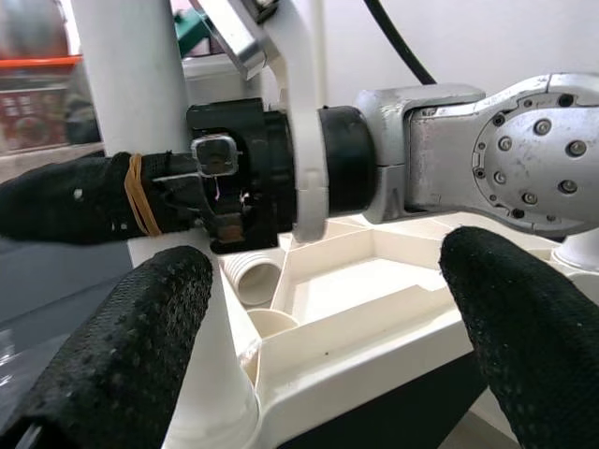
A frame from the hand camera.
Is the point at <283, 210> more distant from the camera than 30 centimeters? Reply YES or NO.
NO
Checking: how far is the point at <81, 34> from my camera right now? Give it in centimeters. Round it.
13 centimeters
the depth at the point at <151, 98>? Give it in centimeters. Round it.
13 centimeters
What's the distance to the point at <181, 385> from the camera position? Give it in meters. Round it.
0.08 meters
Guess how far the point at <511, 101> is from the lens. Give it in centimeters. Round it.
13 centimeters
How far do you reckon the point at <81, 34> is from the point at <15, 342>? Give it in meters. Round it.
0.32 meters
